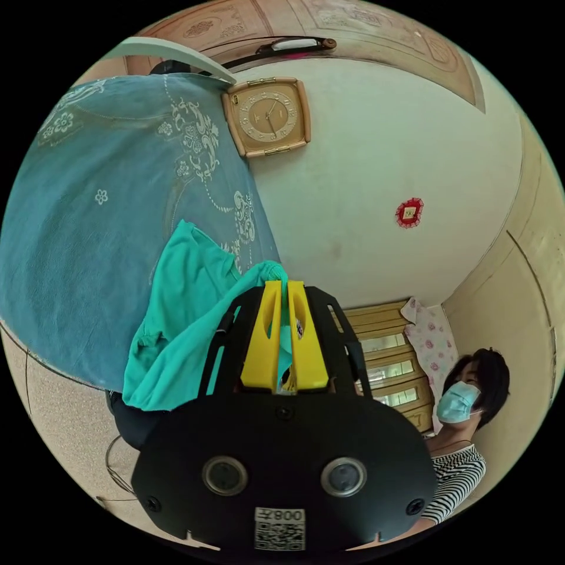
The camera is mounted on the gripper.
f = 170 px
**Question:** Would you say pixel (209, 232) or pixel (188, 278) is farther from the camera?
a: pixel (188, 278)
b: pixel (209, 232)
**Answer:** b

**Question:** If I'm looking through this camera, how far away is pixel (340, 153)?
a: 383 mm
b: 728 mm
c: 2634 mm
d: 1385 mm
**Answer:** b

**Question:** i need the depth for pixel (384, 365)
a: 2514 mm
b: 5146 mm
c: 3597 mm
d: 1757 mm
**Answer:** d

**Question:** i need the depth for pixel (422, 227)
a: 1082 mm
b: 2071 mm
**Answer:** a

